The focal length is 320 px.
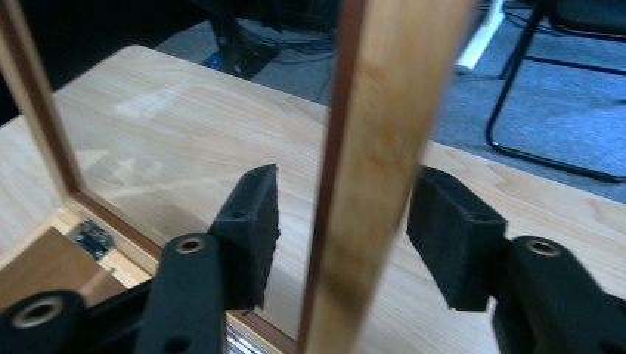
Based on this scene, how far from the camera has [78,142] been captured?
0.383 metres

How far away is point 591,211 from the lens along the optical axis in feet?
0.865

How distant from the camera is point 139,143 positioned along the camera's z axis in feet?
1.218

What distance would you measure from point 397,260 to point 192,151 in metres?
0.243

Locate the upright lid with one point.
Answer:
(369, 183)

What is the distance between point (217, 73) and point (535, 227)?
1.324 feet

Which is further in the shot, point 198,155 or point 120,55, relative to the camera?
point 120,55

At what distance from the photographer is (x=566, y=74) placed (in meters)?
1.213

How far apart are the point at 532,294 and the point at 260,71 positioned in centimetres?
149.9

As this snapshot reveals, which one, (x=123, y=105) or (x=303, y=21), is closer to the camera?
(x=123, y=105)

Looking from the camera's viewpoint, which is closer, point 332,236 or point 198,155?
point 332,236

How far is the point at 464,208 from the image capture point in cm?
7.5

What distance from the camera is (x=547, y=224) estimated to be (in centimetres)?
26.1

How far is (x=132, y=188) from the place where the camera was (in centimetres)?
33.2

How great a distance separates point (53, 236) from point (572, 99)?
1474 millimetres

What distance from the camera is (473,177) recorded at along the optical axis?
0.295m

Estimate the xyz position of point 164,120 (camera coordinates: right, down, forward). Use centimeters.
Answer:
(-18.1, -6.9, 39.1)

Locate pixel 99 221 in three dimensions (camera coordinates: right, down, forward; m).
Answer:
(-0.138, 0.029, 0.207)
